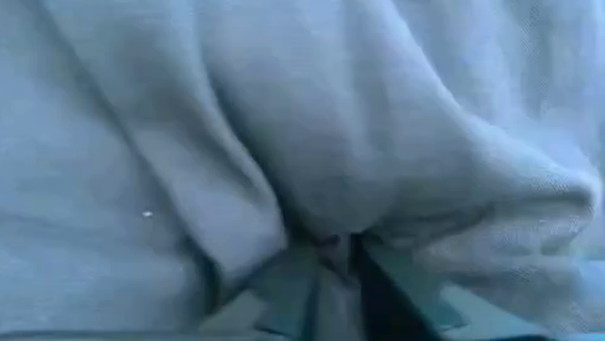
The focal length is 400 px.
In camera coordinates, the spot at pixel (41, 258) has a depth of 8.2 cm.
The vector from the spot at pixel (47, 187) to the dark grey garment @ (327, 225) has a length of 6.3 cm.
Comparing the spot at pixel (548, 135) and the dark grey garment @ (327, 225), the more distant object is the spot at pixel (548, 135).
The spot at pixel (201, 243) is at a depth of 8.4 cm.
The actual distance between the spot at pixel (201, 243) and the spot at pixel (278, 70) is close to 4.2 cm.
